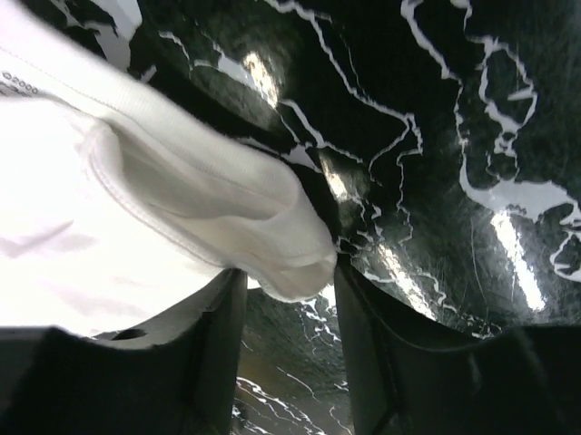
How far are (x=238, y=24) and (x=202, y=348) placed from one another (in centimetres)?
8.1

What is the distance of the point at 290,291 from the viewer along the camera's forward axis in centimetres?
15.1

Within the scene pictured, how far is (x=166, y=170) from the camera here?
13.2 cm

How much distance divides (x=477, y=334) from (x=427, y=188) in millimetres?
89

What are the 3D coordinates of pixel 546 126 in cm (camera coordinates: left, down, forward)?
(-6.7, -2.5, 9.4)

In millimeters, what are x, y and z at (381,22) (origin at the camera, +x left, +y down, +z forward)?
(-21, -49, 86)

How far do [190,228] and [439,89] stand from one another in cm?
10.1

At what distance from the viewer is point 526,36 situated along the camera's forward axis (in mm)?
81

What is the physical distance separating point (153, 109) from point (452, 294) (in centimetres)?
13.4

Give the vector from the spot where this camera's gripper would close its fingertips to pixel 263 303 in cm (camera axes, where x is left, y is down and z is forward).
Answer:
(1.4, 2.2, 3.3)

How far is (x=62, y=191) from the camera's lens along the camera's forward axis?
0.494ft

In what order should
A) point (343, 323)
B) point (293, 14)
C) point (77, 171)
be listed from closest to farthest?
1. point (293, 14)
2. point (343, 323)
3. point (77, 171)

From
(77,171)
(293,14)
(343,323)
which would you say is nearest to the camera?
(293,14)

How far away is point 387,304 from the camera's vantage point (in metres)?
0.094

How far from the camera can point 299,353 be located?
0.212m

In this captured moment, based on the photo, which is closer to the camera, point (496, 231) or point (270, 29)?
point (270, 29)

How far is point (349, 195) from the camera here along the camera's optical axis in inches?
4.87

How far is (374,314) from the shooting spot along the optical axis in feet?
0.284

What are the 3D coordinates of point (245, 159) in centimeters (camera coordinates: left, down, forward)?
(1.6, -2.1, 12.0)

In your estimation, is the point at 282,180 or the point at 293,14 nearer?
the point at 293,14

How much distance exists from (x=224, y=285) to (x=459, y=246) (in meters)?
0.085

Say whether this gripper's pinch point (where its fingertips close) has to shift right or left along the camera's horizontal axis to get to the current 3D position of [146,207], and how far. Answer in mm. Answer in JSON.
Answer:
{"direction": "left", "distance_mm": 55}

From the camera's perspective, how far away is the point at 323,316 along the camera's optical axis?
0.178 meters

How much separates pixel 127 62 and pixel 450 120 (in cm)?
9.7

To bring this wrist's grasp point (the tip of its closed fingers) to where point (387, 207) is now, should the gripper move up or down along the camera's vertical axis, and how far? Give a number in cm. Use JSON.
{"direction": "up", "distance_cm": 2.4}

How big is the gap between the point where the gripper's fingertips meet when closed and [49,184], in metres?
0.109

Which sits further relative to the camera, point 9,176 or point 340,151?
point 9,176
